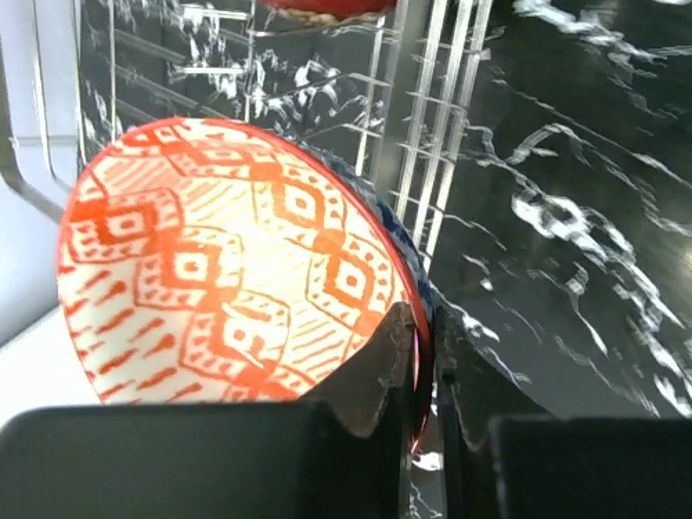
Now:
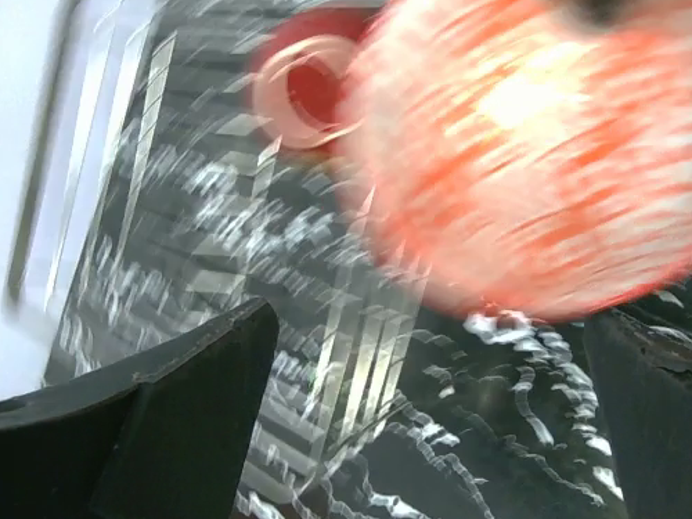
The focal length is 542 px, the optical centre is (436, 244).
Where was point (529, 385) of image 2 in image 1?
[577, 291]
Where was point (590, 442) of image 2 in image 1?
[645, 358]
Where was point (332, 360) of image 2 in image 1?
hidden
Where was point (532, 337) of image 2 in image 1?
[583, 237]
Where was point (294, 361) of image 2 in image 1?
hidden
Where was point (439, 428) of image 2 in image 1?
[473, 325]
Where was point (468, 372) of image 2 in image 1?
[505, 271]
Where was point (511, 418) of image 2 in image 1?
[554, 324]
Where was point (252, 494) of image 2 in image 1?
hidden
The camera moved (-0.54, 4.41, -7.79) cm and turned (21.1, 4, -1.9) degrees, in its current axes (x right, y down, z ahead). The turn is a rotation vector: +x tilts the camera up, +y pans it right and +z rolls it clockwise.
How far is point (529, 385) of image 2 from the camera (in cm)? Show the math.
Same point in image 1: (577, 291)
Lens distortion: small
Without the rotation = (577, 291) rotated by (-21.1, -4, 1.9) degrees = (545, 511)
Disparity in y = 511 - 385 = 126 px
Pixels from centre = 511 - 244 = 267 px
Depth = (focal length × move down - pixels from centre × move ahead) / disparity = (542 × 4.41 - 267 × (-7.79)) / 126 = (2390.22 - (-2079.93)) / 126 = 4470.15 / 126 = 35.5 cm
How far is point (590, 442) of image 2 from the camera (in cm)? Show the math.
Same point in image 1: (645, 358)
Lens distortion: small
Without the rotation = (645, 358) rotated by (-21.1, -4, 1.9) degrees = (625, 597)
Disparity in y = 597 - 442 = 155 px
Pixels from centre = 597 - 244 = 353 px
Depth = (focal length × move down - pixels from centre × move ahead) / disparity = (542 × 4.41 - 353 × (-7.79)) / 155 = (2390.22 - (-2749.87)) / 155 = 5140.09 / 155 = 33.2 cm
